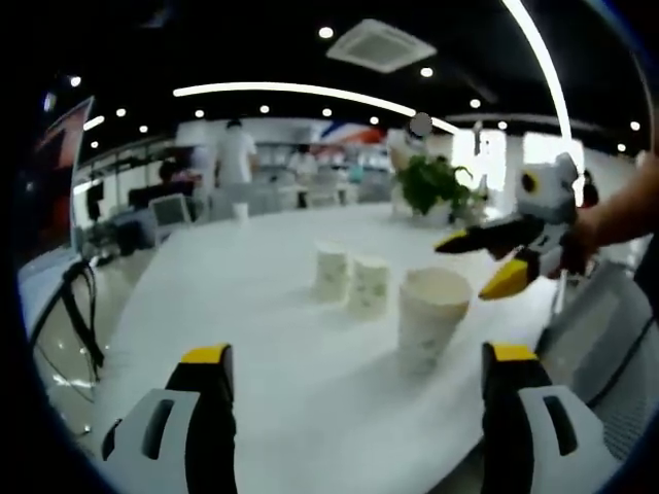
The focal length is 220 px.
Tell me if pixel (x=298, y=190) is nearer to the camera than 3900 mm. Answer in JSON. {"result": true}
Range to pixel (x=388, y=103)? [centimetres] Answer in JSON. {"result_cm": 384.5}
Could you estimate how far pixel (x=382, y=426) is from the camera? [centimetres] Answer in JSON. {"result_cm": 15.4}
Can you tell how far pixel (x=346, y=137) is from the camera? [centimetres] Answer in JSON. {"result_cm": 549.5}
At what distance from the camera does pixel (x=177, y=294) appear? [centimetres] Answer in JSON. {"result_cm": 33.9}
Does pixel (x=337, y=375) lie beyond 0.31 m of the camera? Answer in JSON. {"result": false}
